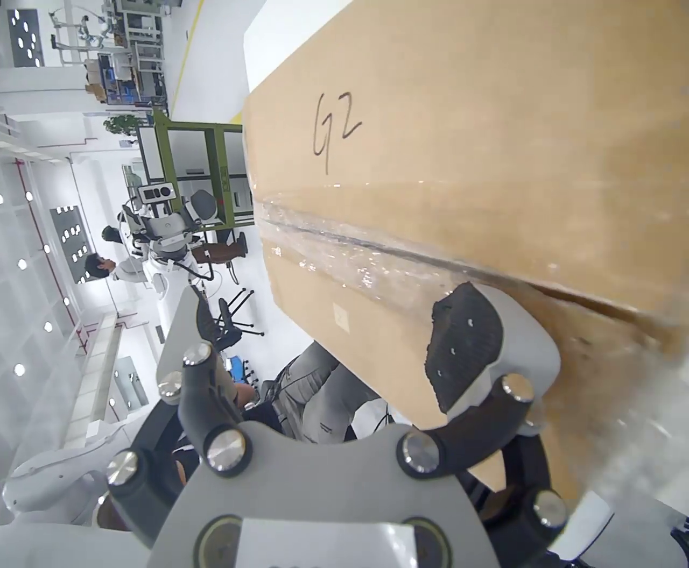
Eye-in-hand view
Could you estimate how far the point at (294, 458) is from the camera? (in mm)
Around 57mm
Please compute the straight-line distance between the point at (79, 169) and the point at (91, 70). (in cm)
Around 184.4cm
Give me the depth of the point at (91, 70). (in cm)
Around 404.8cm
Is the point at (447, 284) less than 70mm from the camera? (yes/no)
No
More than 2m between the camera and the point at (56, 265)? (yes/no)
Yes
